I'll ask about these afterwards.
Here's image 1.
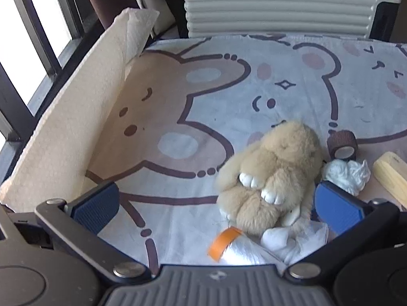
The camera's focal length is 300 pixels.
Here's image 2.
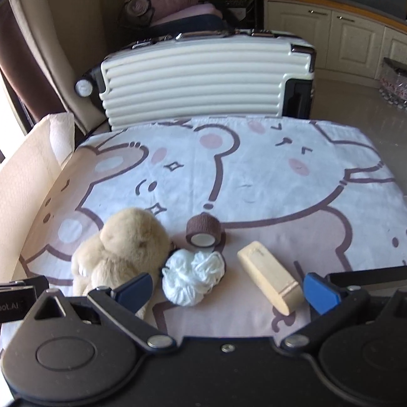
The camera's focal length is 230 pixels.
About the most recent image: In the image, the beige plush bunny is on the left.
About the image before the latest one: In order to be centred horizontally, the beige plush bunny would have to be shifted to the left.
